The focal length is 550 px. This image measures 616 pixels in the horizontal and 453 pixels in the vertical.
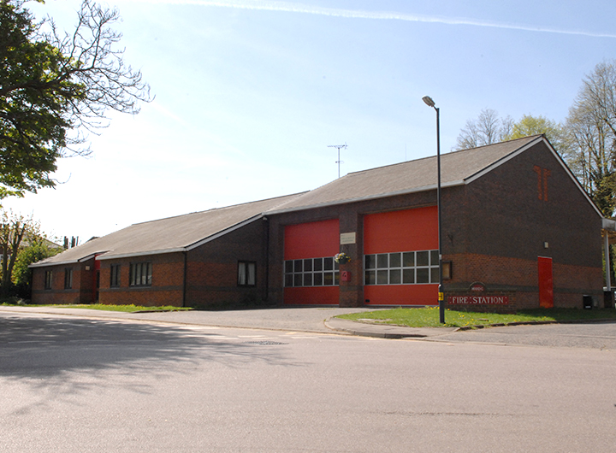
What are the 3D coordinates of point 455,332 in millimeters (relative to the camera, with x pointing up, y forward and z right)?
(-3132, 16312, 4339)

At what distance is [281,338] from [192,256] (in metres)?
17.7

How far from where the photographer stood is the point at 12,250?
5134 cm

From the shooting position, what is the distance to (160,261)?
32.6 metres

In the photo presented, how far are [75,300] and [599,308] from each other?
35.4 metres

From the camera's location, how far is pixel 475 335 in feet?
50.8

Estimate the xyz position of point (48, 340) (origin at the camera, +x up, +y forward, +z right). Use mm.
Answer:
(-2687, 13055, -6109)

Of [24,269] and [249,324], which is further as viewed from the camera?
[24,269]

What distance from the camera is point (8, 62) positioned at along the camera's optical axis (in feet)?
59.2

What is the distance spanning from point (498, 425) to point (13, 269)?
185ft

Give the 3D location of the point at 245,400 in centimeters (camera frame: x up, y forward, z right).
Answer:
(-200, 638, -71)

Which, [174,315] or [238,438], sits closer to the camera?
[238,438]

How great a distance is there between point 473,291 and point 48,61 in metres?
18.1

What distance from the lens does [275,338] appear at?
14297 millimetres

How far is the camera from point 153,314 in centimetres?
2577

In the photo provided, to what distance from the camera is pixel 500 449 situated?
15.5 ft

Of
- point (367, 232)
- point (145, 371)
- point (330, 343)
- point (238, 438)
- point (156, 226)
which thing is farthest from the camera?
point (156, 226)

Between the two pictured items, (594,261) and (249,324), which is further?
(594,261)

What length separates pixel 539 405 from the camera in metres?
6.27

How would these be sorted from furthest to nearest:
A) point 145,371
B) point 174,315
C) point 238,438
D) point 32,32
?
point 174,315, point 32,32, point 145,371, point 238,438

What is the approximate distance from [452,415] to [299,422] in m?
1.62

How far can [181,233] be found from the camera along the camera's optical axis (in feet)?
120

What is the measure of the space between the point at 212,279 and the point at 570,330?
19.9 m
